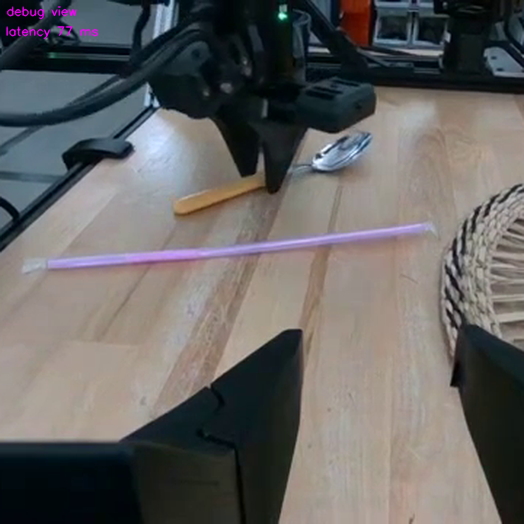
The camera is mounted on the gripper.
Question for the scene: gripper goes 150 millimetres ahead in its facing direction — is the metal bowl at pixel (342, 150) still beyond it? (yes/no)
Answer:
Yes.
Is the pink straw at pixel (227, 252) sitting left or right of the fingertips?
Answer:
Left.
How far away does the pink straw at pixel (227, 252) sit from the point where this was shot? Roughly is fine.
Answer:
~332 millimetres.
